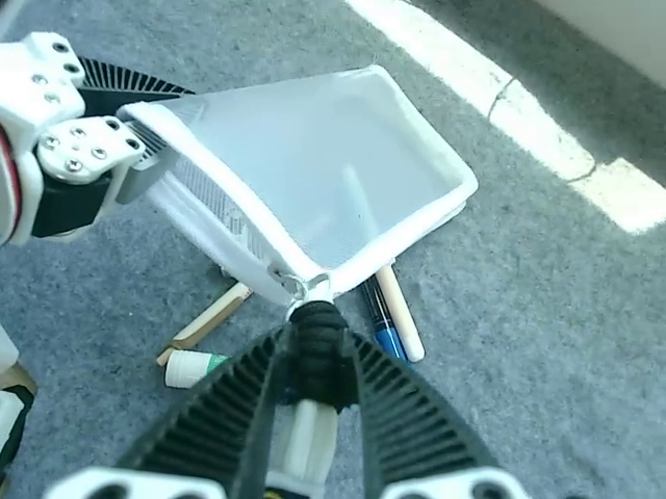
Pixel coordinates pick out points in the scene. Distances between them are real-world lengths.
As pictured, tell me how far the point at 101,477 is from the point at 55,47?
0.168 meters

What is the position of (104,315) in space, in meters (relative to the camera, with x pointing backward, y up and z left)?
(-0.277, -0.038, 0.141)

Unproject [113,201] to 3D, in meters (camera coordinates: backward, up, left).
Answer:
(-0.177, 0.018, 0.087)

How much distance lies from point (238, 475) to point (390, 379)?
0.126ft

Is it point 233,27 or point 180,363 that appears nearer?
point 180,363

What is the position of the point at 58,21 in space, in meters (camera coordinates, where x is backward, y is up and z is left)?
(-0.363, 0.178, 0.222)

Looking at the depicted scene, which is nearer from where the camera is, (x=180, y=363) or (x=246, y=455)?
(x=246, y=455)

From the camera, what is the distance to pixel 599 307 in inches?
12.82

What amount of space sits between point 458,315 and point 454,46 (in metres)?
0.244

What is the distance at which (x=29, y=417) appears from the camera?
25.0cm

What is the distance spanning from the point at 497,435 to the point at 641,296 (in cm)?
15.2

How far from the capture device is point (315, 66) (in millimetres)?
379

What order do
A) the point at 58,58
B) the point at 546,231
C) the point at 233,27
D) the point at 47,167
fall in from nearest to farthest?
1. the point at 47,167
2. the point at 58,58
3. the point at 546,231
4. the point at 233,27

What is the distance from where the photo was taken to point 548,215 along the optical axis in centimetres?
35.1

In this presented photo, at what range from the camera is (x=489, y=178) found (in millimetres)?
358

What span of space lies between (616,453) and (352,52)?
13.61 inches

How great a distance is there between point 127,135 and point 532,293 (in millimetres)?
266

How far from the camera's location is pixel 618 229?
0.355 metres

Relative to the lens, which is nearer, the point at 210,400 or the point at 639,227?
the point at 210,400

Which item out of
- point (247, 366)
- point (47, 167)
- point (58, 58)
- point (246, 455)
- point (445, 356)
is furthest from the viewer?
point (445, 356)

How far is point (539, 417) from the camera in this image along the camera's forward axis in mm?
288

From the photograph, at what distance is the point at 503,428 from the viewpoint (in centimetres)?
28.2

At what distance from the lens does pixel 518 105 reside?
0.392 m
